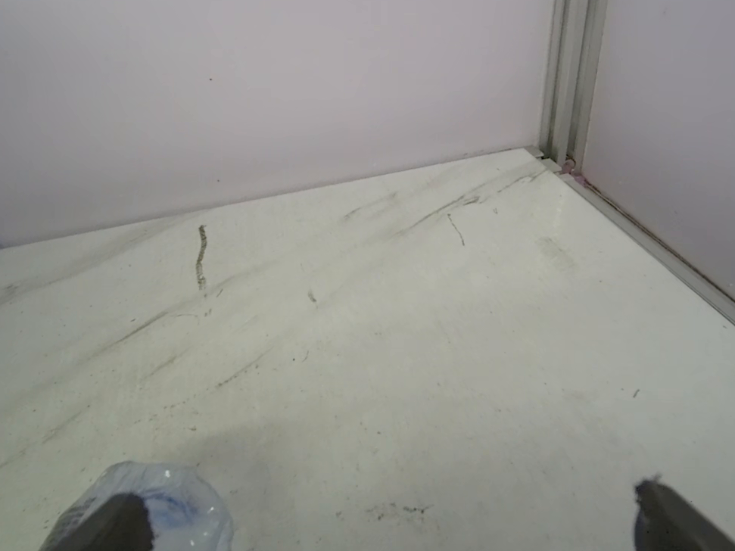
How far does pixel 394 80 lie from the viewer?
1.359 ft

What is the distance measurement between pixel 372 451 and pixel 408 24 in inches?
12.01

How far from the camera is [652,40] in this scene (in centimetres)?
35.4

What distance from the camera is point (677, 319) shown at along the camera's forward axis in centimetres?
28.0

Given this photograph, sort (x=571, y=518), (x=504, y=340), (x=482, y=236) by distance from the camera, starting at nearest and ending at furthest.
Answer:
1. (x=571, y=518)
2. (x=504, y=340)
3. (x=482, y=236)

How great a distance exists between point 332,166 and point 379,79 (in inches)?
3.19

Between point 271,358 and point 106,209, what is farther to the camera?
point 106,209

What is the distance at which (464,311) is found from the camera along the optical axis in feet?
0.966

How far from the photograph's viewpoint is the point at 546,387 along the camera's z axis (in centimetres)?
25.1

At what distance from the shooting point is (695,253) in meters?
0.366

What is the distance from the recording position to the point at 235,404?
0.257 m

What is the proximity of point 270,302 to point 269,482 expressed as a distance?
0.110 meters

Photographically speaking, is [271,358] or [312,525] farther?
[271,358]

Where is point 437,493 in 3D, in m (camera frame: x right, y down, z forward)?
(0.029, 0.082, 0.216)

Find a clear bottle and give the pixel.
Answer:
[188,546]

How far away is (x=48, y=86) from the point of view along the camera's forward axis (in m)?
0.355

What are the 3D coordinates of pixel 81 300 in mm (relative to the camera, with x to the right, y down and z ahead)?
(-175, 13, 322)

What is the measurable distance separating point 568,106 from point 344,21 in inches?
8.46
